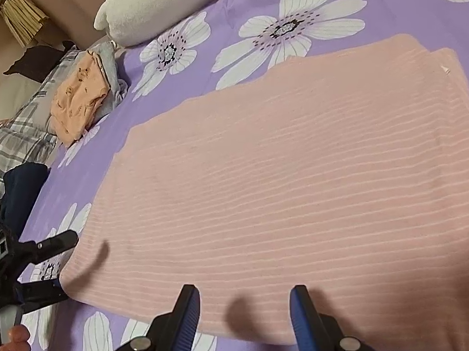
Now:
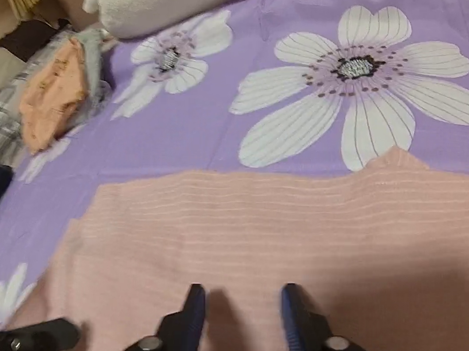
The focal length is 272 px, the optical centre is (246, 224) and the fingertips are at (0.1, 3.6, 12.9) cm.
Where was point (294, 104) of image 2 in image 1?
[246, 58]
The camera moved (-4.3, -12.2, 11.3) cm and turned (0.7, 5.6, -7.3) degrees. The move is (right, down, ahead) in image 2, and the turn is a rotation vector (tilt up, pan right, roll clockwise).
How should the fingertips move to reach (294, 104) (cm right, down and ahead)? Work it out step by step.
In image 1: (246, 58)
Lens distortion: large, but it has little effect on this depth
Corrected for the turn = (246, 58) rotated by (-0.7, -5.6, 7.3) degrees = (240, 62)
Parallax in x = 240 - 294 = -54 px
Pixels from centre = 240 - 246 = -6 px
Depth = (focal length * move right - pixels from centre * move ahead) / parallax = (272 * (-4.3) - (-6) * 11.3) / (-54) = (-1169.6 - (-67.8)) / (-54) = -1101.8 / (-54) = 20.4 cm
Right of the camera ≈ 3.9 cm
Down from the camera ≈ -9.8 cm
From the fingertips = (right, down, depth) - fingertips = (3.9, -9.8, 20.4) - (0.1, 3.6, 12.9) = (3.8, -13.4, 7.5) cm
Between the fingers? no
